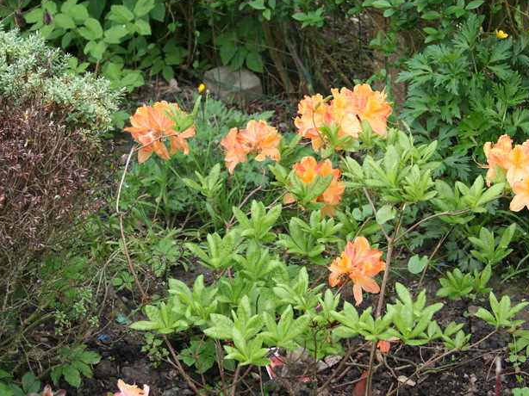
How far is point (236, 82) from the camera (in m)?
4.754
